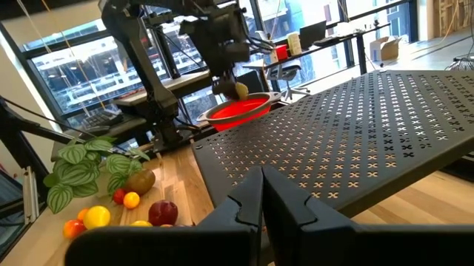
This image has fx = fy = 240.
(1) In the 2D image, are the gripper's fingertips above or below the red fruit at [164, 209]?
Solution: The gripper's fingertips appear above the red fruit at [164, 209] in the 2D image.
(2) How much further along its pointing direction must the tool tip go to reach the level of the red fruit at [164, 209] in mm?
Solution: 235 mm ahead.
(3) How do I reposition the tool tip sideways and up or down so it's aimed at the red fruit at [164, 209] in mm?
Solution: 142 mm to the left and 204 mm down.
